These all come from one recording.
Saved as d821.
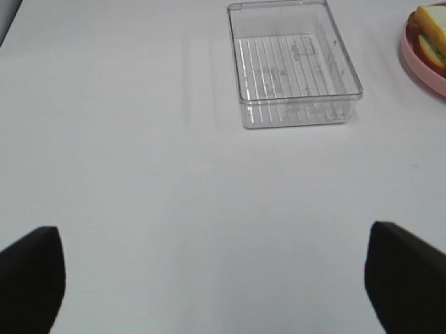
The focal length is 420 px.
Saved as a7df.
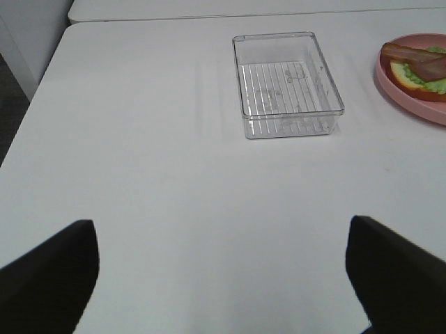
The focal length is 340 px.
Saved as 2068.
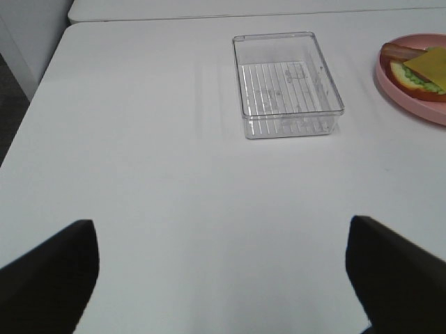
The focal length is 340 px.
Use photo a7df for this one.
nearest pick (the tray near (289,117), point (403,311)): point (403,311)
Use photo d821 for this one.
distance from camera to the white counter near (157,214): 410 millimetres
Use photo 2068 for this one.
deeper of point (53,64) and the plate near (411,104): point (53,64)
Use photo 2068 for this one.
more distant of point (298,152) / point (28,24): point (28,24)
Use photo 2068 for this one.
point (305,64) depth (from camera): 587 millimetres
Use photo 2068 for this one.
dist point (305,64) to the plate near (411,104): 179 millimetres
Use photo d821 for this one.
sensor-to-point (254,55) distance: 562 millimetres
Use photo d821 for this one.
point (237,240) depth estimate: 393 millimetres
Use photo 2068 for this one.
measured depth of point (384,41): 629 millimetres
